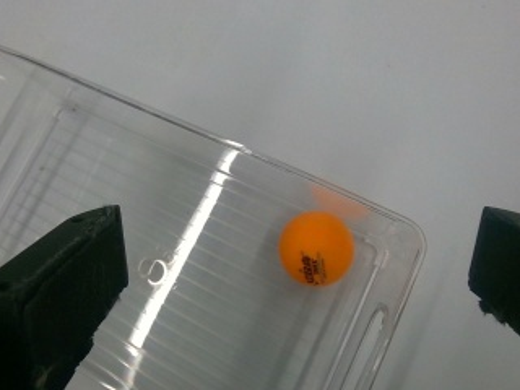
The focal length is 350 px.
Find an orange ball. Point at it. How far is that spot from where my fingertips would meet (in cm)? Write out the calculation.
Where the fingertips would meet: pixel (296, 218), depth ≈ 11.4 cm
Orange ball: pixel (316, 247), depth ≈ 17.6 cm
Ahead = object depth - fingertip depth = 17.6 - 11.4 = 6.2 cm
Right of the fingertips ≈ 1.5 cm
Down from the fingertips ≈ 1.9 cm
Distance = sqrt(ahead^2 + right^2 + down^2) = sqrt(6.2^2 + 1.5^2 + 1.9^2) = 6.7 cm
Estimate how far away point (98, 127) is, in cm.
26.2
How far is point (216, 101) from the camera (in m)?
0.251
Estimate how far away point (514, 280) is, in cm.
7.8
